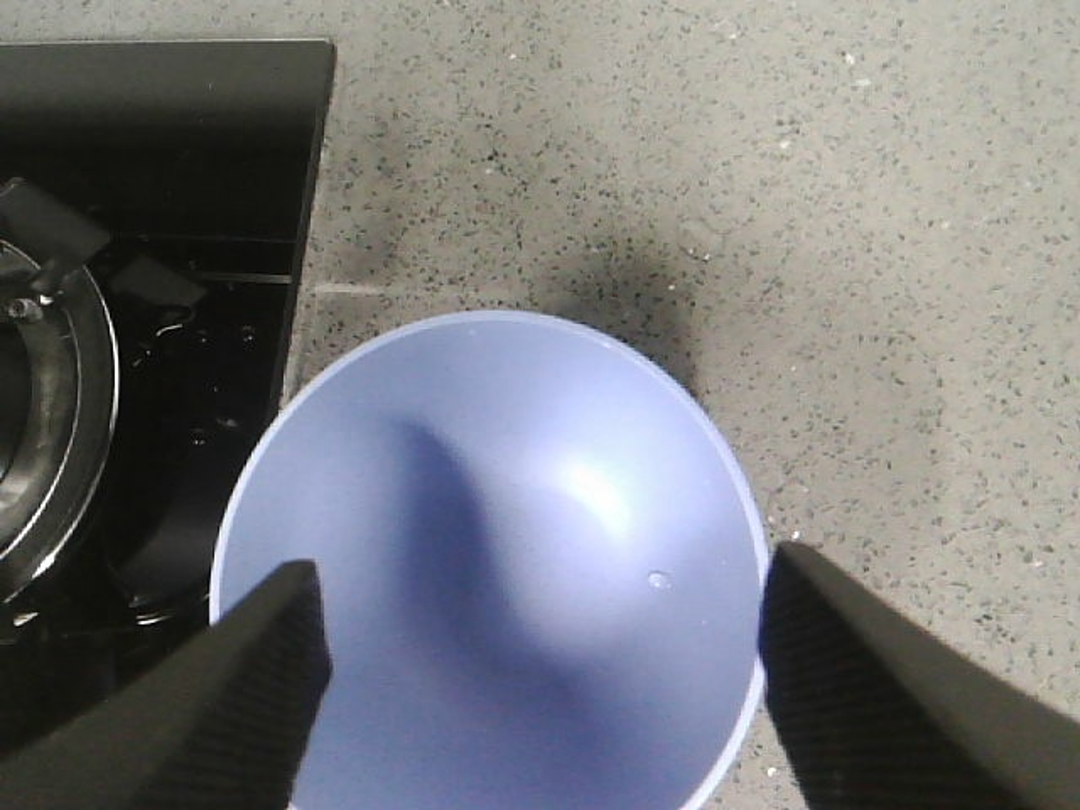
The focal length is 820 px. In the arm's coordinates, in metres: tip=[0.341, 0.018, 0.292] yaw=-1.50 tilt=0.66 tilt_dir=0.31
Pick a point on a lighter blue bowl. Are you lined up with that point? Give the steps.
Lighter blue bowl: at (523, 513)
Going straight down, the gripper lands at: (640, 617)
Offset right in the picture ≈ -0.038 m
Offset up in the picture ≈ 0.035 m
Picture right, in the arm's axes = (cos(yaw), sin(yaw)) = (cos(-1.50), sin(-1.50)) = (0.071, -0.997)
Picture up, in the arm's axes = (-sin(yaw), cos(yaw)) = (0.997, 0.071)
Move = offset right × picture right + offset up × picture up = -0.038 × (0.071, -0.997) + 0.035 × (0.997, 0.071) = (0.032, 0.040) m
Target = tip + move = (0.341, 0.018) + (0.032, 0.040) = (0.373, 0.058) m
Distance to move = √(0.032² + 0.040²) = 0.051 m
Lined up (within 0.02 m)? 0.051 ≥ 0.02, so no
